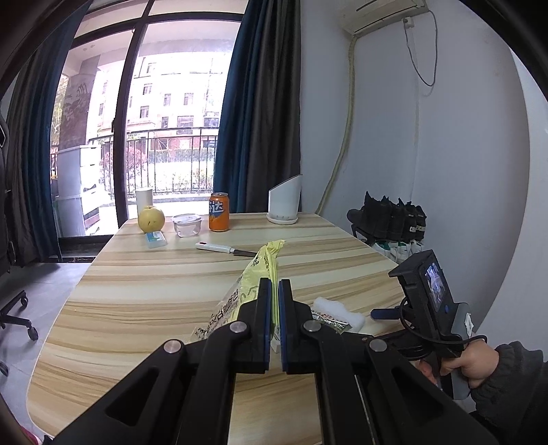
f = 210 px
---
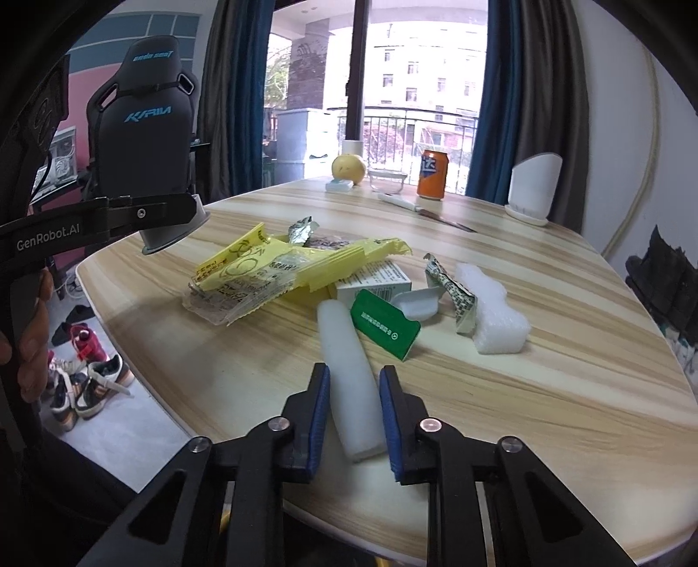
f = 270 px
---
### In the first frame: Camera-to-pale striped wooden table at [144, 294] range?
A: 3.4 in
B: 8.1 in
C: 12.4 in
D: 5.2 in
C

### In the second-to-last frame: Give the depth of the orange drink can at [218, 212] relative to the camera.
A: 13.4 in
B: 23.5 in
B

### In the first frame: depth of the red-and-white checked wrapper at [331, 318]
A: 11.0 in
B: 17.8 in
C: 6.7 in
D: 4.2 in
A

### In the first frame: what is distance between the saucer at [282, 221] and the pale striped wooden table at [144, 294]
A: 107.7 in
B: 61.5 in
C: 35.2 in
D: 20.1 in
D

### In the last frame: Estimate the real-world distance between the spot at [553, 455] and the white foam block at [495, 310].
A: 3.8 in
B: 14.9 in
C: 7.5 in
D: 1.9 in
A

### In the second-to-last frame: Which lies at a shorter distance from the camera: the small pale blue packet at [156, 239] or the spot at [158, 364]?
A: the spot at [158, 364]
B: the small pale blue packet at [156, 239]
A

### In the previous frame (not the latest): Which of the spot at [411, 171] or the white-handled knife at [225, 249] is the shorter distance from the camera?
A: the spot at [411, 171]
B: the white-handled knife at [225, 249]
B

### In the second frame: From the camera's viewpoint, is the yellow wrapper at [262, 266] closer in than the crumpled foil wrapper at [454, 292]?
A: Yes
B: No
B

